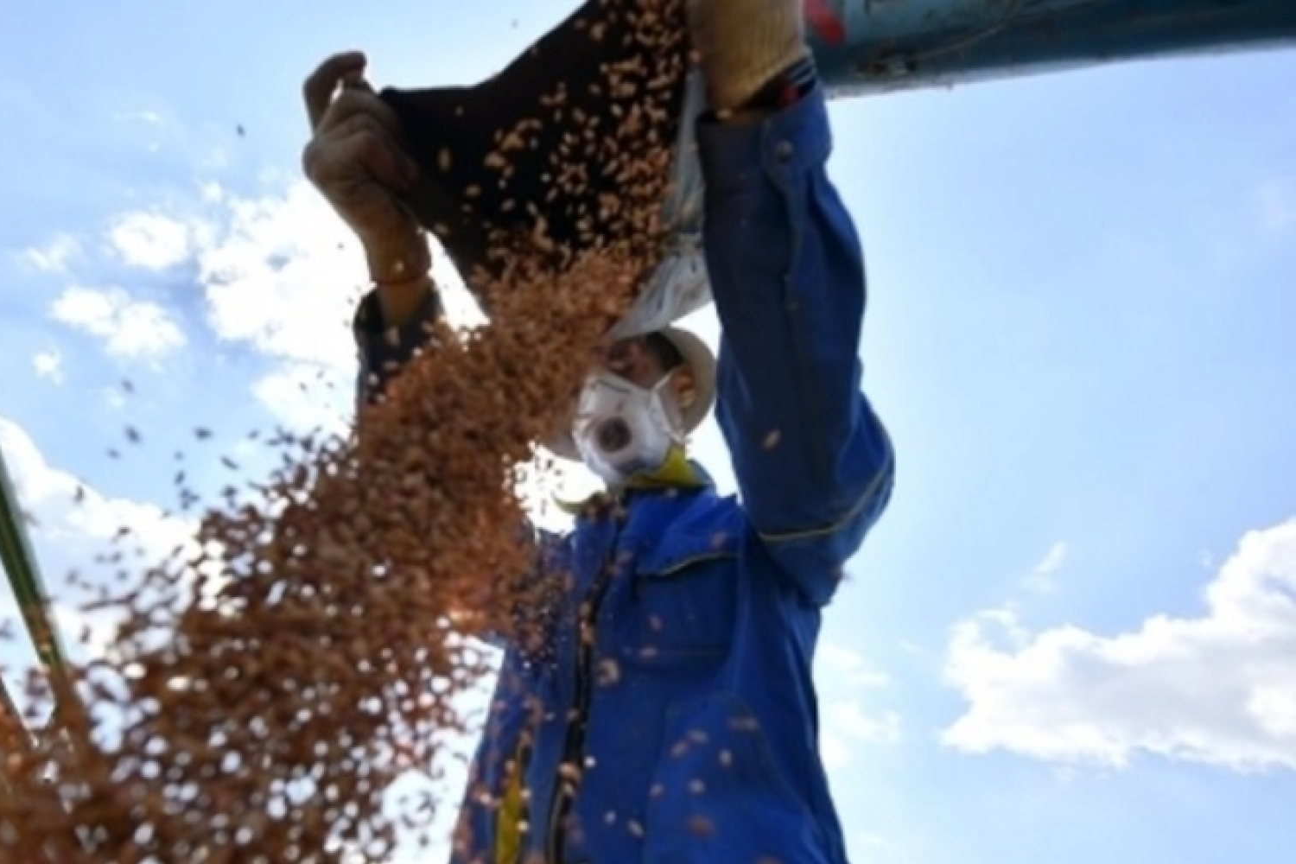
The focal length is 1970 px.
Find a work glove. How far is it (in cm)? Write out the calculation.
Location: (363, 168)
Edge pixels: (326, 60), (404, 281)
Size in the image = √((404 - 326)² + (281 - 60)²) = 234 px
True size ≈ 23.0 cm
Depth = focal length × true size / size in the image = 1970 × 23.0 / 234 = 193.6 cm
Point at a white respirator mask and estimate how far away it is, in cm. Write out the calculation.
Location: (625, 425)
Edge pixels: (571, 436), (677, 415)
Size in the image = √((677 - 571)² + (436 - 415)²) = 108 px
True size ≈ 11.5 cm
Depth = focal length × true size / size in the image = 1970 × 11.5 / 108 = 209.8 cm
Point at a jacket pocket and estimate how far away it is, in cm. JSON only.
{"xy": [729, 827], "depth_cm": 177.2}
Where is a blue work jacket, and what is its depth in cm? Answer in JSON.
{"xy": [695, 639], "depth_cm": 194.2}
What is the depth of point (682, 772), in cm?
181.1
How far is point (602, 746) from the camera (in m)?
1.882
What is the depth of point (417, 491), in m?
1.655
